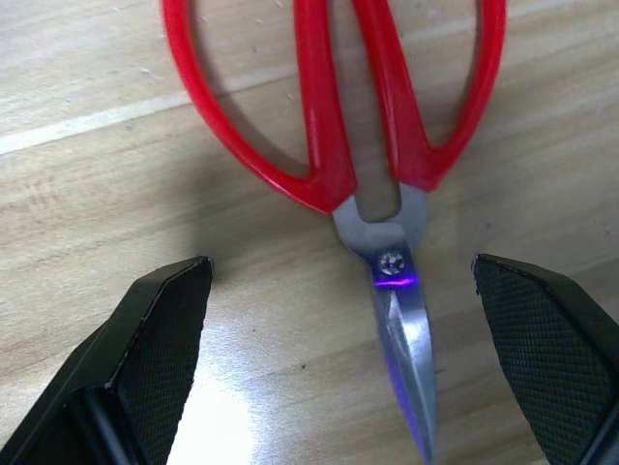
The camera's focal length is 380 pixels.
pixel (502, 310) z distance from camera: 8.8 centimetres
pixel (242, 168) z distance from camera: 10.4 centimetres
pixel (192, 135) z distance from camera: 10.2 centimetres
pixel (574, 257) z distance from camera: 11.5 centimetres
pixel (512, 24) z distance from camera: 10.9 centimetres
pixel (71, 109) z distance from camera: 10.0 centimetres
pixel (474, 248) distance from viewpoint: 11.0 centimetres
